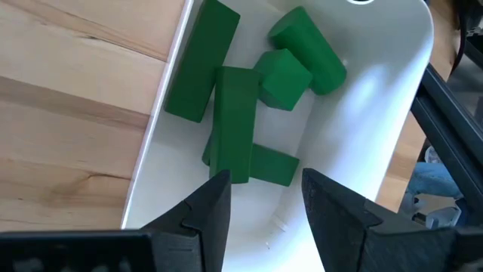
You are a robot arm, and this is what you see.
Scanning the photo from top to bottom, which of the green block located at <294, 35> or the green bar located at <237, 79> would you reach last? the green bar
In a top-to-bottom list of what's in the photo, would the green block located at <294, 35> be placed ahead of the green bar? yes
